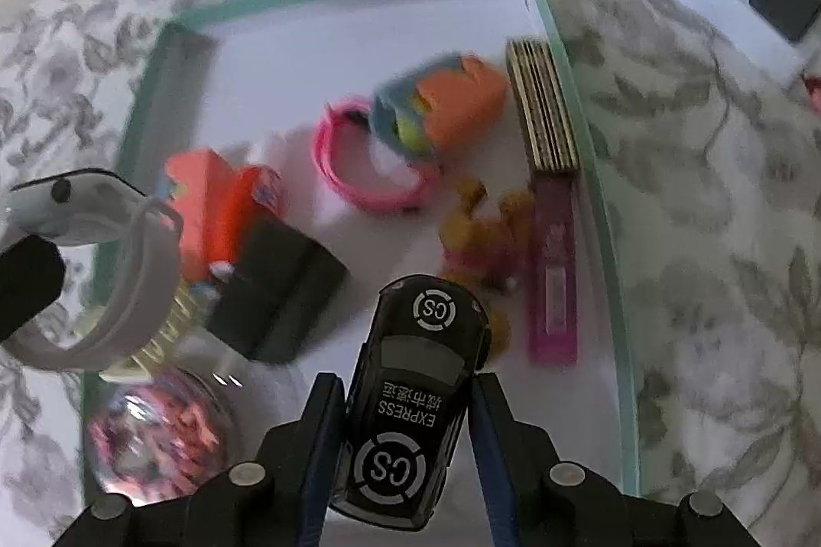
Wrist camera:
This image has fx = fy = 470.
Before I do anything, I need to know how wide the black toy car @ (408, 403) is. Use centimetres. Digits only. 3.0
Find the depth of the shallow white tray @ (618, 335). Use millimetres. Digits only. 163
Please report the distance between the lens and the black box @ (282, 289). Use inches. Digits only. 6.5
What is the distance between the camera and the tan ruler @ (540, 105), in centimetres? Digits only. 20.5
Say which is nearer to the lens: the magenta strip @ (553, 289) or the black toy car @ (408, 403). black toy car
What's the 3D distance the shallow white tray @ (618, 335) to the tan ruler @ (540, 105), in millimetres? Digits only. 110
